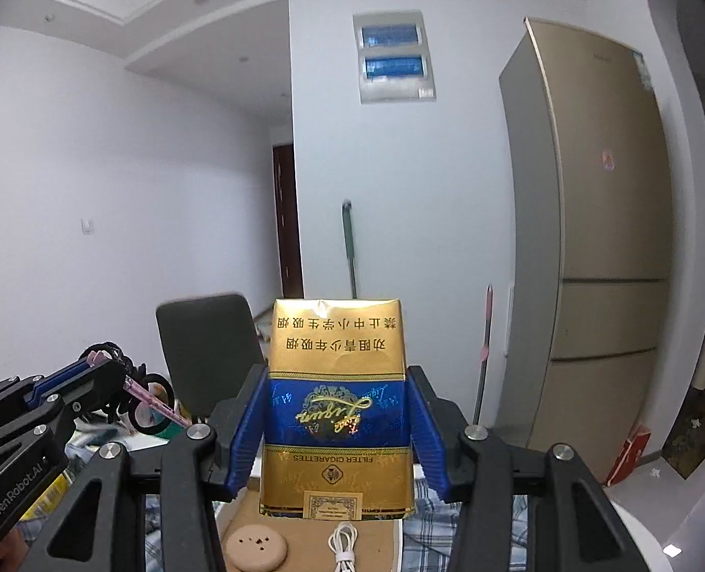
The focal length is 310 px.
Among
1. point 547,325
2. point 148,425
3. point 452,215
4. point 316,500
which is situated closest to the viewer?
point 316,500

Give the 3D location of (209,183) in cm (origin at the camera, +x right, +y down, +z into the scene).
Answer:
(-133.2, -97.3, 261.5)

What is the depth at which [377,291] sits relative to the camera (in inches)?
54.20

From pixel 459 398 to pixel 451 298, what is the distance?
520 mm

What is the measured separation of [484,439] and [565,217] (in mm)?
889

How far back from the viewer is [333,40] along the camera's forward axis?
1.142m

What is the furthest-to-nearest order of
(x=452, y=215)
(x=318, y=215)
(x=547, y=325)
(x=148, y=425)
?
(x=318, y=215)
(x=452, y=215)
(x=547, y=325)
(x=148, y=425)

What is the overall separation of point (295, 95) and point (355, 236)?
2.387ft

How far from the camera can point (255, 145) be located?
350.9 cm

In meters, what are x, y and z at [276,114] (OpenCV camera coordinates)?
(-0.902, -2.126, 3.357)

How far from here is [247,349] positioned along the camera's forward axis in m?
1.115

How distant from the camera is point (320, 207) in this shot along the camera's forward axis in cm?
134.3

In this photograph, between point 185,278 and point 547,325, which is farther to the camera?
point 185,278

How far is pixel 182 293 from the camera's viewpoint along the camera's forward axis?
7.521 ft

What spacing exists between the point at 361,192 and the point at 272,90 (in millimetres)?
2191

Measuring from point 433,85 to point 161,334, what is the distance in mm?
1490

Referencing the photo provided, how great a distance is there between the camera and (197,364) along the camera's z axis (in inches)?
40.43

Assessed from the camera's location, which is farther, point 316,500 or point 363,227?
point 363,227

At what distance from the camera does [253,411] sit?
0.090m

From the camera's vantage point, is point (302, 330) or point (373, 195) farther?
point (373, 195)

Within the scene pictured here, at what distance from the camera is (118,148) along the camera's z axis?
1.476 m

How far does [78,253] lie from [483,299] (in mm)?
2142

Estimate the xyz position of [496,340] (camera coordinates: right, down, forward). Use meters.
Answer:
(0.670, 0.248, 1.327)
